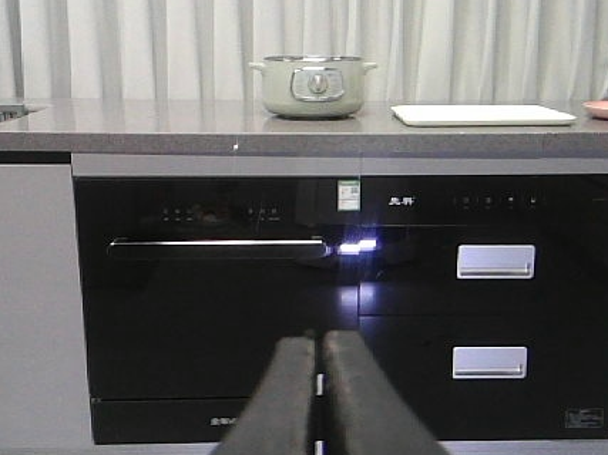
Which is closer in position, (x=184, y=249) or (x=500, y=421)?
(x=184, y=249)

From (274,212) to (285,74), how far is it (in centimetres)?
32.4

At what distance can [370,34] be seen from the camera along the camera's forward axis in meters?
1.969

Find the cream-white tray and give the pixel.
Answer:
(481, 117)

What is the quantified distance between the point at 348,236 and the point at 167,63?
2.817 feet

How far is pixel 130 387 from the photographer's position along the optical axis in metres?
1.556

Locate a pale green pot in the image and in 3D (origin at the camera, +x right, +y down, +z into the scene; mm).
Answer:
(312, 86), at (18, -310, 1528)

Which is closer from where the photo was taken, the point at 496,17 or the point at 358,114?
the point at 358,114

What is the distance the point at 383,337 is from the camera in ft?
5.050

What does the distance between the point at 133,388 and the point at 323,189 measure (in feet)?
1.993

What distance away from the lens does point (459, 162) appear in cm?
142.8

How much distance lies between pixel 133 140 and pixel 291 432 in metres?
1.374

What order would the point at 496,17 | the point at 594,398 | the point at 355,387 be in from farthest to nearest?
1. the point at 496,17
2. the point at 594,398
3. the point at 355,387

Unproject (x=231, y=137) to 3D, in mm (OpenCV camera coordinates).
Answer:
(-146, -181, 1402)

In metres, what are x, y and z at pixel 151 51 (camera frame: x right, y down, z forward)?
(-0.430, -0.496, 1.978)

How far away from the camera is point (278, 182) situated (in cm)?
143.4

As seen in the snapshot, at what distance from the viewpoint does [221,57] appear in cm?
197.4

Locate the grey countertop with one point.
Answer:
(160, 122)

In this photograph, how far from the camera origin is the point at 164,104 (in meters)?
1.848

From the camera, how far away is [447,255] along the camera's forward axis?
4.877 feet
